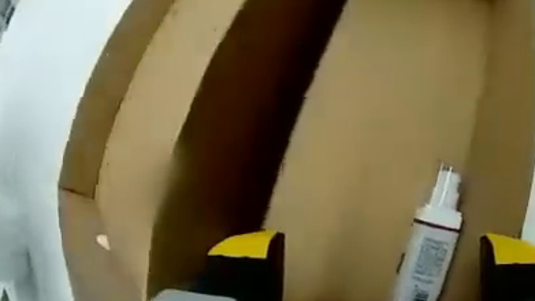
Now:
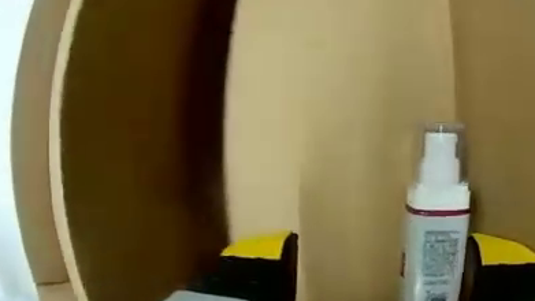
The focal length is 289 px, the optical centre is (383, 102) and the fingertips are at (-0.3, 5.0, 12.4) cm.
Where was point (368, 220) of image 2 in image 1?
[384, 226]
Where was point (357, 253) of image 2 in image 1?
[367, 250]
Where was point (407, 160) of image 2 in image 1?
[422, 190]
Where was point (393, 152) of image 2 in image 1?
[414, 184]
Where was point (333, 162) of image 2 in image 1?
[370, 183]
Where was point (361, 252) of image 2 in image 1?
[371, 250]
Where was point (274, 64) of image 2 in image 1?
[345, 101]
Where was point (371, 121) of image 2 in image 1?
[404, 155]
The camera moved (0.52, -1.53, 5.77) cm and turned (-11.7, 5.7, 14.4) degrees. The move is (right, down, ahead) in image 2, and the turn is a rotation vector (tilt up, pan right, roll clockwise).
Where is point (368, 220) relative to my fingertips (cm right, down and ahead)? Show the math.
Same point in image 1: (384, 226)
Lens distortion: small
Corrected for the turn = (384, 226) rotated by (11.7, -5.7, -14.4) degrees = (378, 161)
Disparity in y = 161 - 220 = -59 px
Pixels from centre = 161 - 102 = 59 px
Depth = (focal length × move down - pixels from centre × move ahead) / disparity = (289 × (-1.53) - 59 × 5.77) / (-59) = (-442.17 - 340.43) / (-59) = -782.6 / (-59) = 13.3 cm
Right of the camera ≈ -0.7 cm
Down from the camera ≈ 5.7 cm
Offset = (right, down, depth) - fingertips = (-0.7, 5.7, 13.3) - (-0.3, 5.0, 12.4) = (-0.4, 0.7, 0.9) cm
Between the fingers? maybe
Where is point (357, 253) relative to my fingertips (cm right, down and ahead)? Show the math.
Same point in image 1: (367, 250)
Lens distortion: large, but it mostly cancels out here
Corrected for the turn = (367, 250) rotated by (11.7, -5.7, -14.4) degrees = (368, 185)
Disparity in y = 185 - 253 = -68 px
Pixels from centre = 185 - 102 = 83 px
Depth = (focal length × move down - pixels from centre × move ahead) / disparity = (289 × (-1.53) - 83 × 5.77) / (-68) = (-442.17 - 478.91) / (-68) = -921.08 / (-68) = 13.5 cm
Right of the camera ≈ -1.3 cm
Down from the camera ≈ 7.8 cm
Offset = (right, down, depth) - fingertips = (-1.3, 7.8, 13.5) - (-0.3, 5.0, 12.4) = (-1.0, 2.8, 1.1) cm
Between the fingers? no
